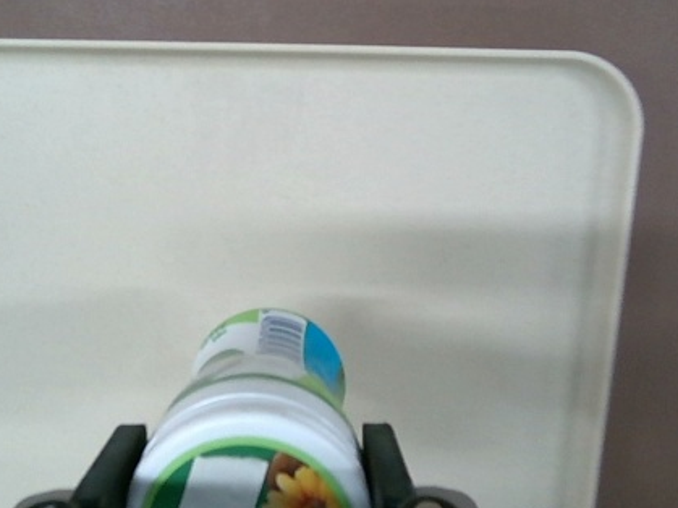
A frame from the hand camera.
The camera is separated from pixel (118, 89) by 27.8cm.
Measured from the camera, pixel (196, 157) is 28.5cm away.
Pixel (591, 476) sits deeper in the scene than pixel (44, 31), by 4.7cm.
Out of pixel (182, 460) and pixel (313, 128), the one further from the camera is pixel (313, 128).
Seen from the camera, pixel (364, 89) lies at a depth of 28.1cm.
